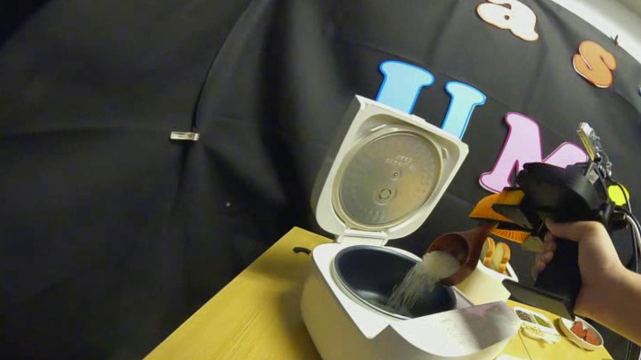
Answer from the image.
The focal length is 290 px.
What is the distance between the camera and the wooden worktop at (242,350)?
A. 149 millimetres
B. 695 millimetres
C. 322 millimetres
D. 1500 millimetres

C. 322 millimetres

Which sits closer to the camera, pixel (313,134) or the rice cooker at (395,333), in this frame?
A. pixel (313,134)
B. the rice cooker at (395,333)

B. the rice cooker at (395,333)

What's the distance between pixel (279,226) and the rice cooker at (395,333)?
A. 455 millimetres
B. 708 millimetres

B. 708 millimetres

